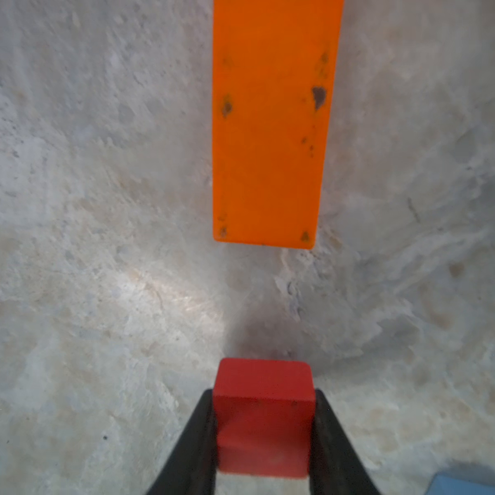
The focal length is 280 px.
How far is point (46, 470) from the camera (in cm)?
13.4
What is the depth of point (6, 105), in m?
0.086
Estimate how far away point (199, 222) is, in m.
0.093
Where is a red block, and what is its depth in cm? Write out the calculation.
Position in the image: (263, 392)
Edges: (216, 415), (312, 420)
Span in the image = √((312 − 216)² + (420 − 415)²) = 96 px
Physical span ≈ 2.8 cm
Depth = focal length × physical span ÷ span in the image = 280 × 2.8 ÷ 96 = 8.2 cm
